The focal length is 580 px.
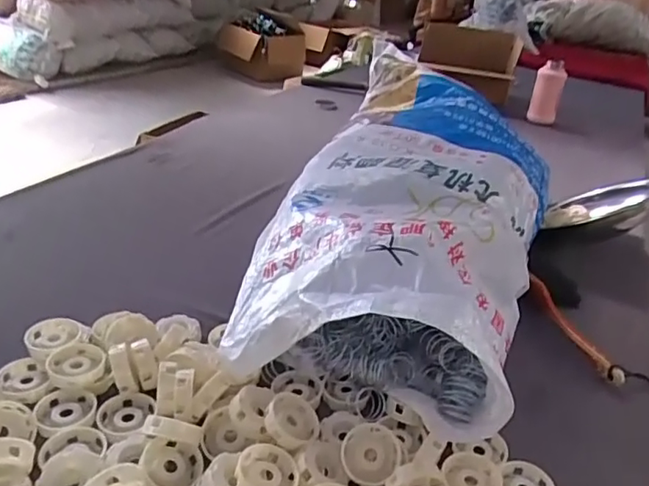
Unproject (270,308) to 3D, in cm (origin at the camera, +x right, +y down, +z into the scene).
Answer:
(-6.3, 7.9, 69.4)

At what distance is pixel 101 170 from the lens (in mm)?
1233

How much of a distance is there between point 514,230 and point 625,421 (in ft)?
1.035

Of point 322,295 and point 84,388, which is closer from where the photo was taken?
point 322,295

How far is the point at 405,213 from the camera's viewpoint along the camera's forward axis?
793 millimetres

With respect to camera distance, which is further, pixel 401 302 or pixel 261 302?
pixel 261 302

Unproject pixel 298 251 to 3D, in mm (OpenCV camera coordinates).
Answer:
(-33, 11, 736)

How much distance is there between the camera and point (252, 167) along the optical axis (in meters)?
1.480

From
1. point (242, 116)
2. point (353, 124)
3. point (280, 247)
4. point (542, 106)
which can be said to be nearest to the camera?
point (280, 247)

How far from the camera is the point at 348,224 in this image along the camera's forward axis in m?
0.697

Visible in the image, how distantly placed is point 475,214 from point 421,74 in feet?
1.590

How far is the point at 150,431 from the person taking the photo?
636mm

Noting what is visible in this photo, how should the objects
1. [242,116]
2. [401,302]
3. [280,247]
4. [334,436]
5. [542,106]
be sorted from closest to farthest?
[401,302] → [334,436] → [280,247] → [242,116] → [542,106]

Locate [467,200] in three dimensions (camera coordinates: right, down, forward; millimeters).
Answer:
(204, -60, 810)

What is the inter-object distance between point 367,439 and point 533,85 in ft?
6.984

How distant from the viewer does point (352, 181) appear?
83.5cm

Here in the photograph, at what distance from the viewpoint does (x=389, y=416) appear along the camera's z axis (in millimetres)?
717

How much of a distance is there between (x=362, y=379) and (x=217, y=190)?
0.799 meters

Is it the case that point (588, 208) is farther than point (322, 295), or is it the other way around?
point (588, 208)

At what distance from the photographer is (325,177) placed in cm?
86.2

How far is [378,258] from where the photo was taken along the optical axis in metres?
0.643

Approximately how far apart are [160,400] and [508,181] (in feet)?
2.026

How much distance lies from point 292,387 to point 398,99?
0.623 m
